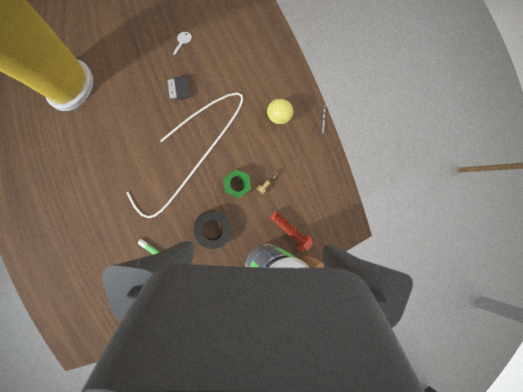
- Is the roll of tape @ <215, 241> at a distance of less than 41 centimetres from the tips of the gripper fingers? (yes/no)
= Yes
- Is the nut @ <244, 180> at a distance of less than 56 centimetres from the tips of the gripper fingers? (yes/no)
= Yes
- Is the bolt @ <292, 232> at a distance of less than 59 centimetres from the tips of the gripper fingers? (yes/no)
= Yes
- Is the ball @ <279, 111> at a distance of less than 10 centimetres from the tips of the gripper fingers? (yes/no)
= No
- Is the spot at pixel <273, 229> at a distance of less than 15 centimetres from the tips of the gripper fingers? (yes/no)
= No
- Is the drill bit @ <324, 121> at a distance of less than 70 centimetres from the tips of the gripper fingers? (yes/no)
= Yes
